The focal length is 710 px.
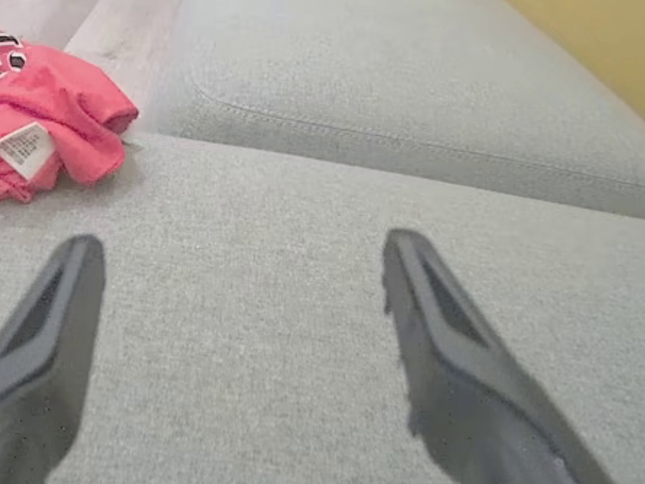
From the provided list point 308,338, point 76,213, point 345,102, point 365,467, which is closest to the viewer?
point 365,467

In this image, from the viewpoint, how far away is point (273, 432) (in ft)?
0.866

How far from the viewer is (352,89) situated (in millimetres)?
681

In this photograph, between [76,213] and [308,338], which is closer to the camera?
[308,338]

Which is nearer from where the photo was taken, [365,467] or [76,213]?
[365,467]

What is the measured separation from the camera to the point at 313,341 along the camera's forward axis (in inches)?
12.21

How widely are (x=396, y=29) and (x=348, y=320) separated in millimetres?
569

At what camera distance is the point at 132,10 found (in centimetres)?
185.1

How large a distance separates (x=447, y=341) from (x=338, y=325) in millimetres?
239

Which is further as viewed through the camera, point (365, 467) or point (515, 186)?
point (515, 186)

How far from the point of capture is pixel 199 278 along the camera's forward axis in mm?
328

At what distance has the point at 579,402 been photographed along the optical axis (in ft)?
1.045

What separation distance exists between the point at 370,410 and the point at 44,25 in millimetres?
1584

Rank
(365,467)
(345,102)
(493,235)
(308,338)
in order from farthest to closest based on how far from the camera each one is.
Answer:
(345,102) > (493,235) > (308,338) > (365,467)

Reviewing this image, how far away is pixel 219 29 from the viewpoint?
0.754 meters

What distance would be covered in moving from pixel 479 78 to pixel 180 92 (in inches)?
12.35

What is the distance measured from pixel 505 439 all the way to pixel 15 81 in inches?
14.81

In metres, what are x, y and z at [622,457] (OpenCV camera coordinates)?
(0.117, 0.085, 0.298)

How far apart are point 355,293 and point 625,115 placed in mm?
595

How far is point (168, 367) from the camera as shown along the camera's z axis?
277mm

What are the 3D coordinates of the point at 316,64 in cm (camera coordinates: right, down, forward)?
(-0.6, -17.6, 69.6)

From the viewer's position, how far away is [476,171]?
670mm

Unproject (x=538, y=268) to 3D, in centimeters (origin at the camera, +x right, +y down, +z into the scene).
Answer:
(11.8, 1.4, 41.0)
